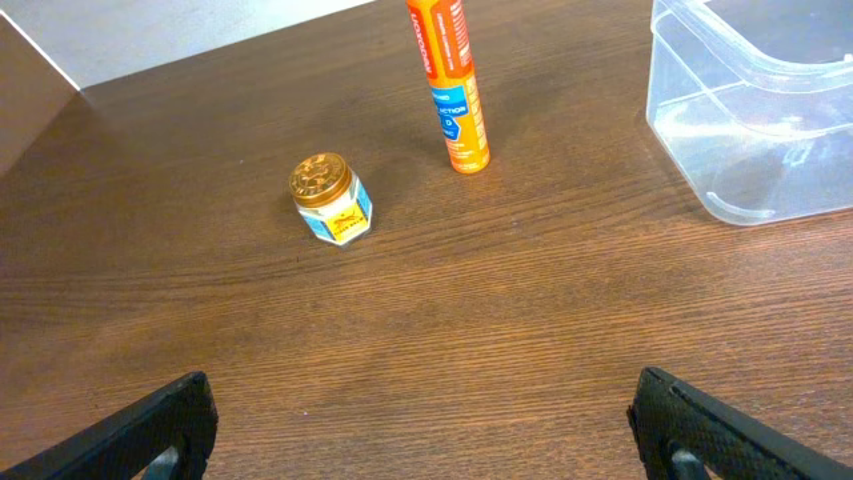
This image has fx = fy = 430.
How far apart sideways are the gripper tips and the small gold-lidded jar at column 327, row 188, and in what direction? Something like 2.4 inches to the left.
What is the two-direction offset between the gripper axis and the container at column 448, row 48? 0.4 inches to the right and 2.5 inches up.
